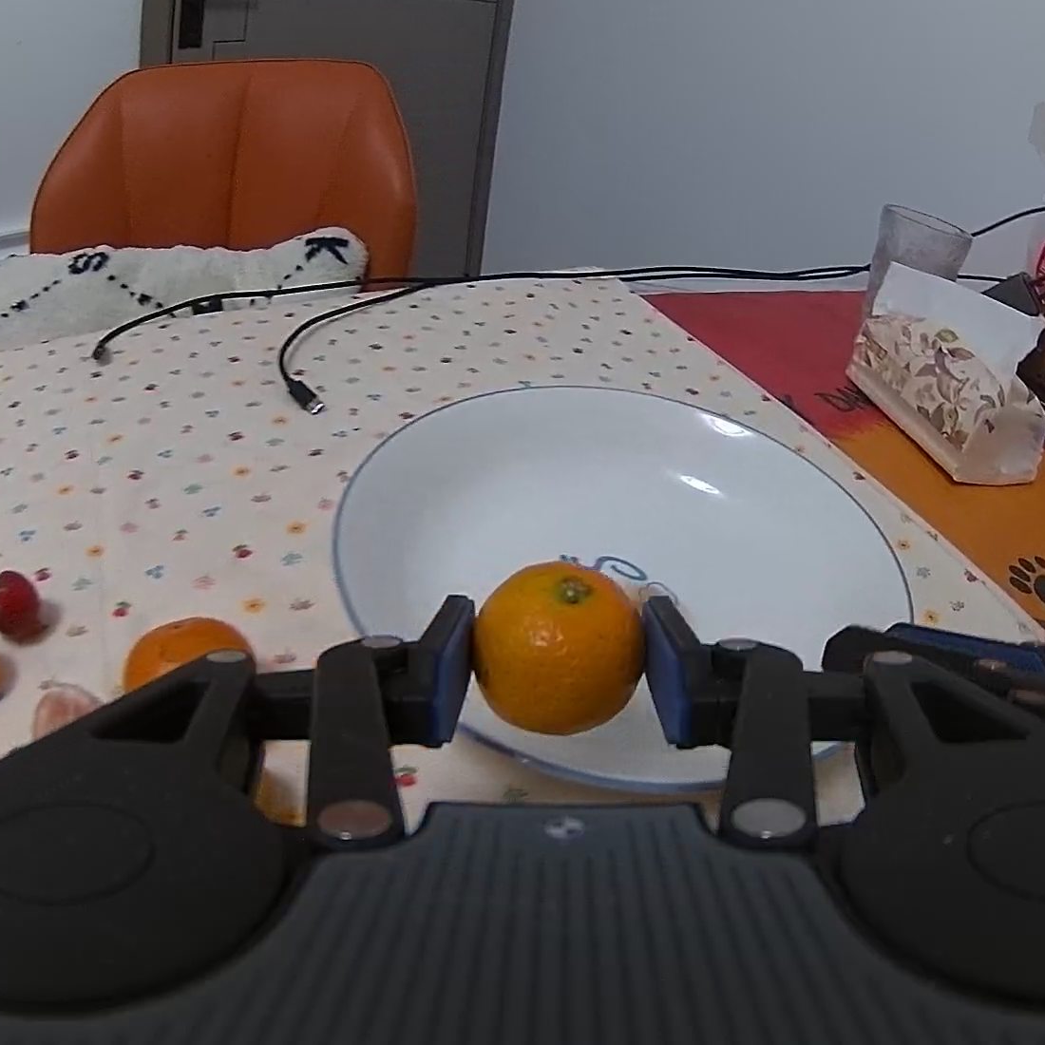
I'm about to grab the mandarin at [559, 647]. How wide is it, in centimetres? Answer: Approximately 3.3 centimetres
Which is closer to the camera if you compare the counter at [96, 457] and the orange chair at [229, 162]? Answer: The counter
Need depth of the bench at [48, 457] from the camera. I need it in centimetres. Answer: Approximately 28.1 centimetres
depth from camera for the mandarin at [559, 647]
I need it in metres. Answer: Approximately 0.127 metres
